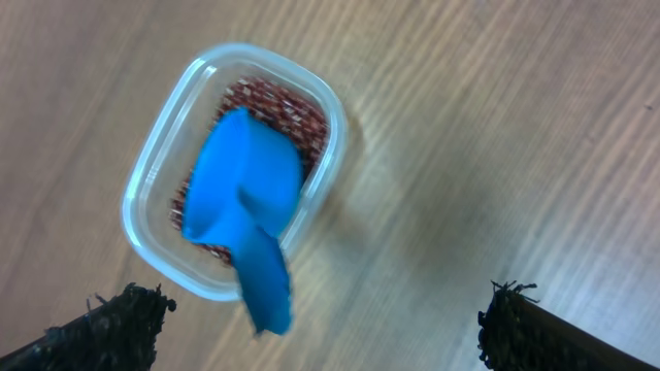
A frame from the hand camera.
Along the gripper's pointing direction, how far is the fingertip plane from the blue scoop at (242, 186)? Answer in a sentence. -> Projected onto the approach axis, the distance from the fingertips to the blue scoop at (242, 186) comes to 0.098 m.
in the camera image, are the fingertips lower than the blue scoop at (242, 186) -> Yes.
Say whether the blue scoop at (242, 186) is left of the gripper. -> yes
